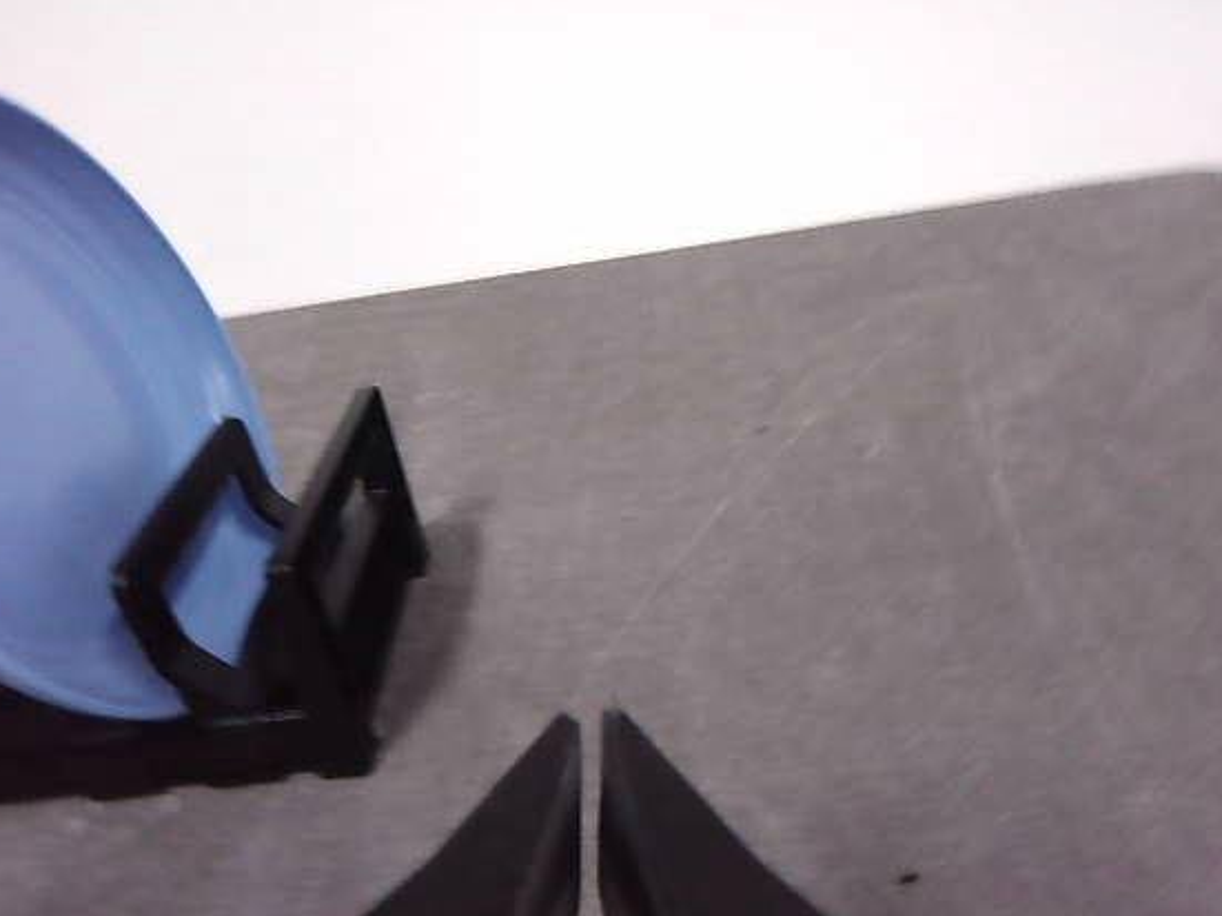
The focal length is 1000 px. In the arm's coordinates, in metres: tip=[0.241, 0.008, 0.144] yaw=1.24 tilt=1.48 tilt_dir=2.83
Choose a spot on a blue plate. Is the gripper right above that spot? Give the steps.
Blue plate: pixel (25, 402)
Going straight down, the gripper lands: below the picture
Gap right in the picture ≈ -0.179 m
Gap up in the picture ≈ 0.202 m
Picture right, in the arm's axes = (cos(yaw), sin(yaw)) = (cos(1.24), sin(1.24)) = (0.325, 0.946)
Picture up, in the arm's axes = (-sin(yaw), cos(yaw)) = (-0.946, 0.325)
Move = gap right × picture right + gap up × picture up = -0.179 × (0.325, 0.946) + 0.202 × (-0.946, 0.325) = (-0.249, -0.104) m
Target = tip + move = (0.241, 0.008) + (-0.249, -0.104) = (-0.008, -0.096) m
Length of the move = √((-0.249)² + (-0.104)²) = 0.270 m
Lined up (within 0.02 m)? 0.270 ≥ 0.02, so no
